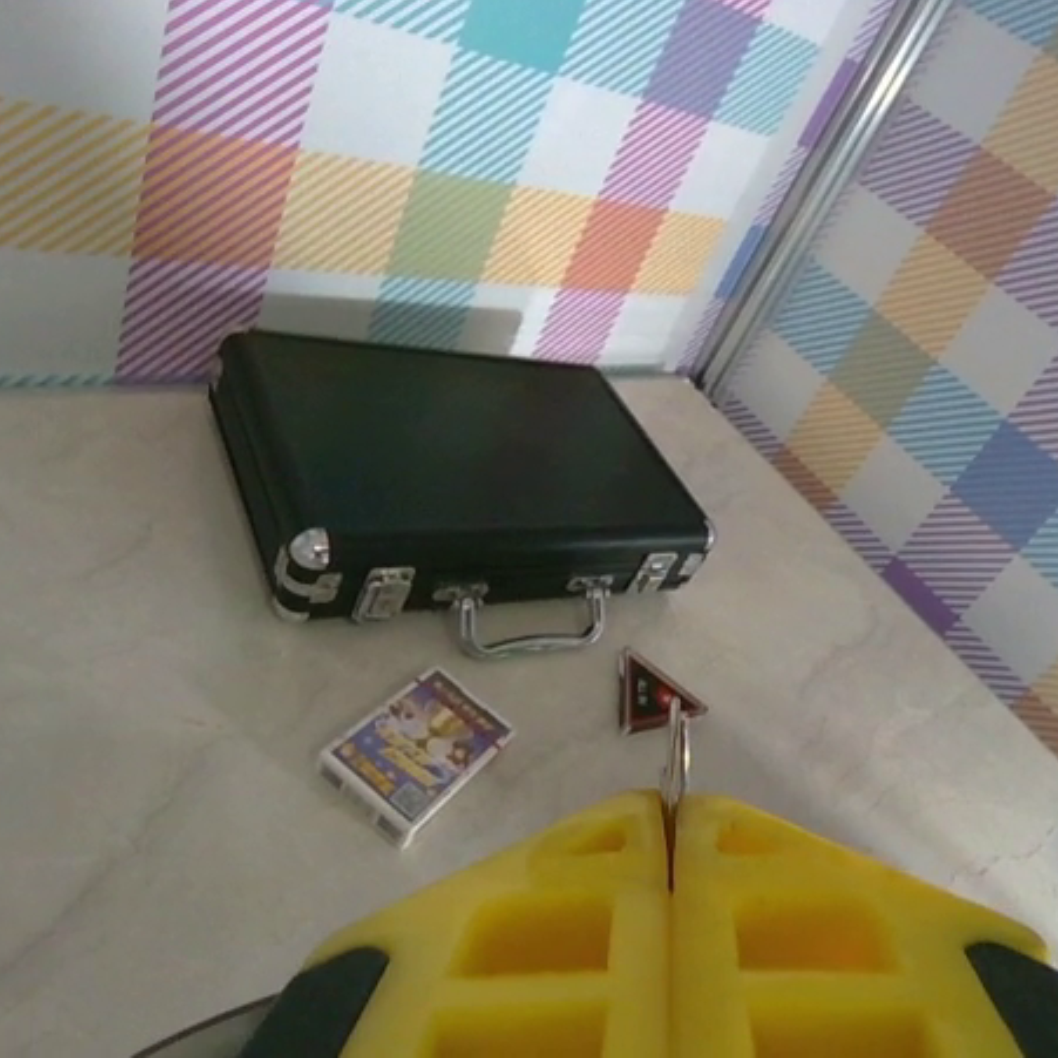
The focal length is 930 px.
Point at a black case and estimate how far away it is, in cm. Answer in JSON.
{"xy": [407, 477], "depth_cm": 54.6}
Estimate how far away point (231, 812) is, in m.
0.42
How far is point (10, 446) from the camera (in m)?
0.52
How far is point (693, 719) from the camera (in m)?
0.60
